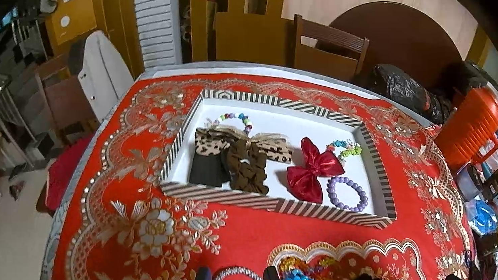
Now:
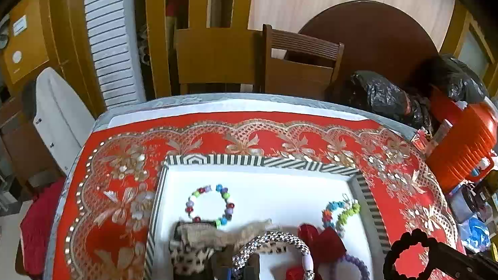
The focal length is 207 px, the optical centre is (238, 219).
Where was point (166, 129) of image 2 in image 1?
[203, 80]
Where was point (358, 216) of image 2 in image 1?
[360, 156]
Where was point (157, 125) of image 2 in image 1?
[196, 77]
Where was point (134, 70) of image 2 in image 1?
[174, 43]
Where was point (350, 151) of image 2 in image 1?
[360, 116]
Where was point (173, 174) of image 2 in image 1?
[206, 105]
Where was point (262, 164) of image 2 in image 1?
[278, 104]
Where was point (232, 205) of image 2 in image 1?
[250, 126]
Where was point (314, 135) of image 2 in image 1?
[328, 100]
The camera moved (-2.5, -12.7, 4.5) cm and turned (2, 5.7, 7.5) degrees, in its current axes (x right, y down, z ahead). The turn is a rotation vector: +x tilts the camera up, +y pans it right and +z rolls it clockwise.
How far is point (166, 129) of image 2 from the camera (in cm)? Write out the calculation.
In image 1: (203, 80)
Lens distortion: too large to triangulate
Depth ≈ 37.5 cm
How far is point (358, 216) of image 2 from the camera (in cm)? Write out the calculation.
In image 1: (360, 156)
Lens distortion: too large to triangulate
Depth ≈ 31.2 cm
